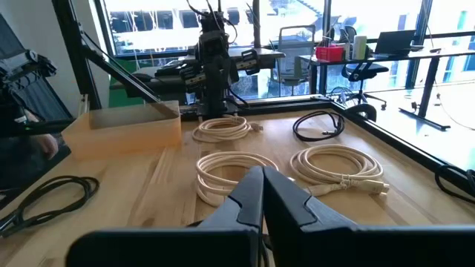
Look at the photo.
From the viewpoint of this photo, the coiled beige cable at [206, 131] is 23.6 in away.
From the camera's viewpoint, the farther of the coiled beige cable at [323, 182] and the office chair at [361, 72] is the office chair.
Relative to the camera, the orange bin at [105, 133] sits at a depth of 20.7 in.
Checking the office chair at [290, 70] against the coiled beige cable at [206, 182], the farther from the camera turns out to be the office chair.
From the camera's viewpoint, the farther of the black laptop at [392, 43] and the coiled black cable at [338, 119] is the black laptop.
